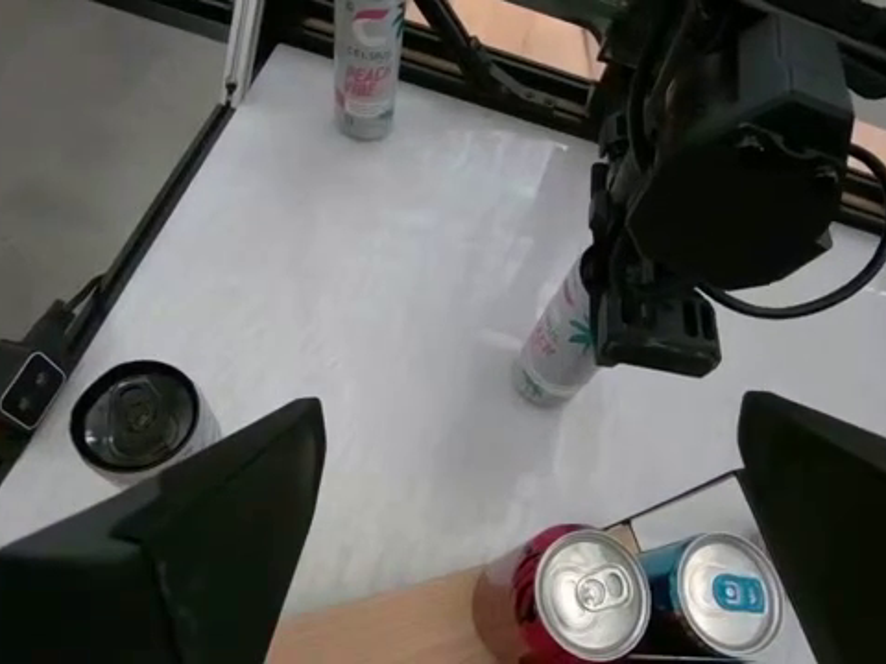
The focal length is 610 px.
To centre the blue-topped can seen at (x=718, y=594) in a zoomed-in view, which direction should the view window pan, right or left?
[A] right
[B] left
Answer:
[A]
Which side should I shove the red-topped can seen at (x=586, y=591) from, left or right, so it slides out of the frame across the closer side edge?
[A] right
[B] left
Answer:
[B]
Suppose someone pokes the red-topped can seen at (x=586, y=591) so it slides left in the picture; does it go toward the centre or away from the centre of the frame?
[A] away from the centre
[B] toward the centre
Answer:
[B]
